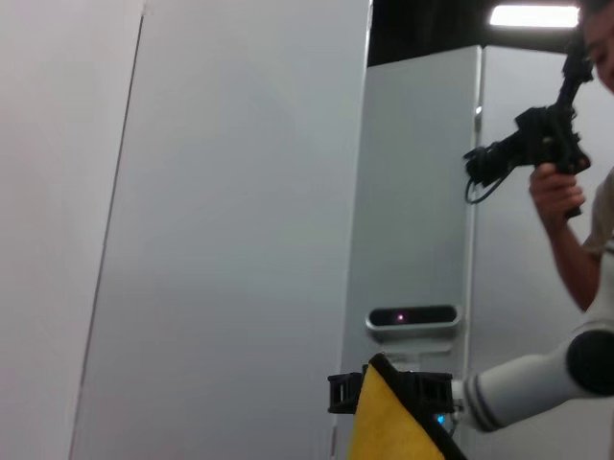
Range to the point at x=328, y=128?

92 cm.

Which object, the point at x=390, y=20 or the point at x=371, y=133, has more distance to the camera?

The point at x=390, y=20.

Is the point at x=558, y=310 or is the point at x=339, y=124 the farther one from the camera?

The point at x=558, y=310.

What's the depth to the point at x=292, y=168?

91 cm.

